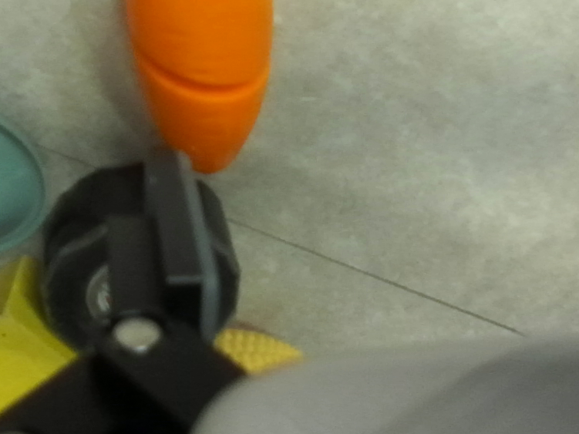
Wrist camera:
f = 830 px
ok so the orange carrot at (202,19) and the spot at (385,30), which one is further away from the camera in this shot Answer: The spot at (385,30)
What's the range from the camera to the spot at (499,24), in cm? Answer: 23.5 cm
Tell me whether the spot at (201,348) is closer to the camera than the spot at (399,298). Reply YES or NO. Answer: YES
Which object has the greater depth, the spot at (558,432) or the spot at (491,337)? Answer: The spot at (491,337)
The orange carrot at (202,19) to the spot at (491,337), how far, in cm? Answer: 18.2 cm
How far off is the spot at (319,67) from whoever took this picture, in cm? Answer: 23.2 cm
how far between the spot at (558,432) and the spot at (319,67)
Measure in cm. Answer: 16.3 cm
